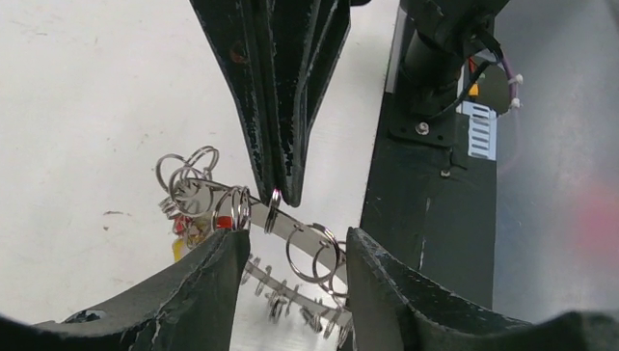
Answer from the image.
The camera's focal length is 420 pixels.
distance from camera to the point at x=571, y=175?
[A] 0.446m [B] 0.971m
[A]
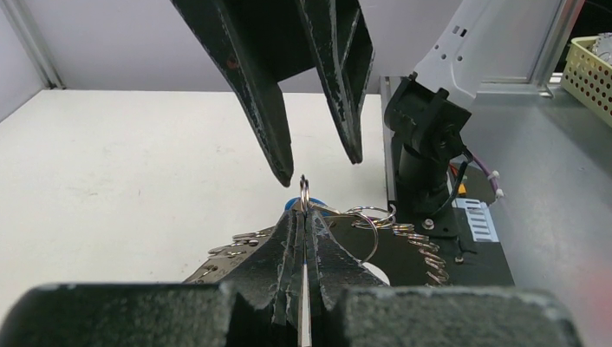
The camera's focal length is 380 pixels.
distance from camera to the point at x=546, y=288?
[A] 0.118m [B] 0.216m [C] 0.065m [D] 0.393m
[D]
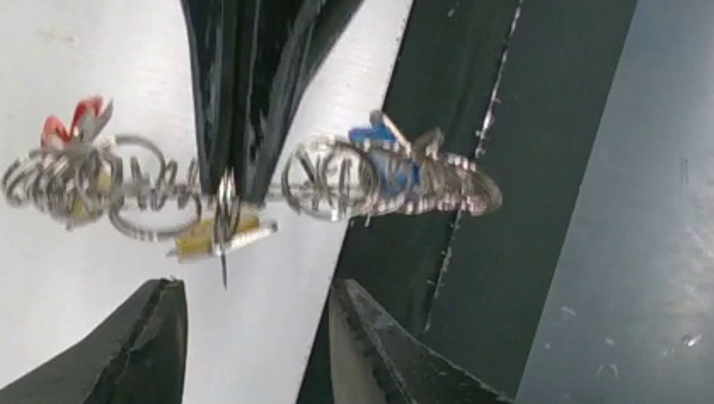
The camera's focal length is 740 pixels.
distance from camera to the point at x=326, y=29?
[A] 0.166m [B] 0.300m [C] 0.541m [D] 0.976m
[A]
